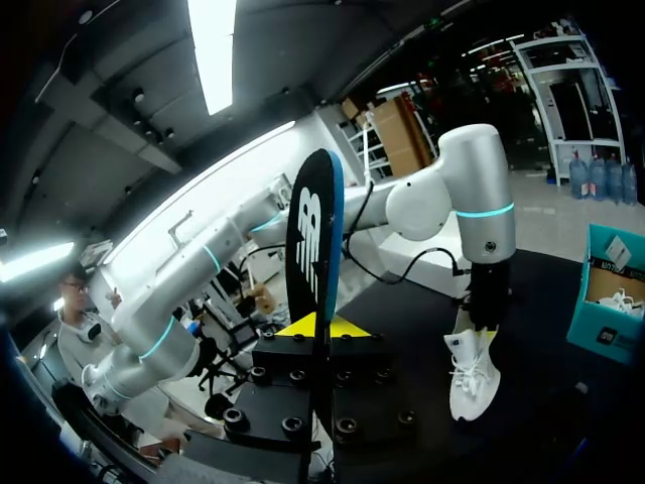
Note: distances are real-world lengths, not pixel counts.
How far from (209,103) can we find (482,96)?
4.04m

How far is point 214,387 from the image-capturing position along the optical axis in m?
1.74

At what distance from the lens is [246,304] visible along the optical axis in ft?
7.74

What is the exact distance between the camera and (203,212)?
4076 millimetres

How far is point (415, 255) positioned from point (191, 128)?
4.46 metres

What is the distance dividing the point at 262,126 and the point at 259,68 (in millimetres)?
1654

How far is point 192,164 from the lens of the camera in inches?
152.97

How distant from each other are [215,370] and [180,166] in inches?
161.83

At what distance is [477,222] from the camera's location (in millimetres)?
230

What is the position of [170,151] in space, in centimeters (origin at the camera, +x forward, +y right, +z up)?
(332.7, -319.2, 179.3)

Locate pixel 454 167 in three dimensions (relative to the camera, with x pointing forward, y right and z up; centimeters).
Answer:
(23.2, 17.0, 9.2)

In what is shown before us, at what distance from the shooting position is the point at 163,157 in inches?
112.25

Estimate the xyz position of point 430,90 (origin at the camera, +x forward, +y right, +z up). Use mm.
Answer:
(2595, 1771, 2459)

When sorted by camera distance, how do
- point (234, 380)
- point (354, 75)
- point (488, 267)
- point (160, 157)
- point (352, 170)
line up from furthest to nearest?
point (352, 170)
point (354, 75)
point (160, 157)
point (234, 380)
point (488, 267)

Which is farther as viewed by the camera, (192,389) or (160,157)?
(160,157)

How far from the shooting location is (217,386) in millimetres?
1748

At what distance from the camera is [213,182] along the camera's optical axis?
4.11 metres

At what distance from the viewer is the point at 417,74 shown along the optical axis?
244.4 cm

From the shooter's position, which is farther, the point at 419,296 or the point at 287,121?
the point at 287,121

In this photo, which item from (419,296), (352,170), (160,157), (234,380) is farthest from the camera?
(352,170)

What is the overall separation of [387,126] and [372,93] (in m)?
1.74

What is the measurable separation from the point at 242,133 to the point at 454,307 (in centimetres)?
496.2

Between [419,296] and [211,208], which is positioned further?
[211,208]
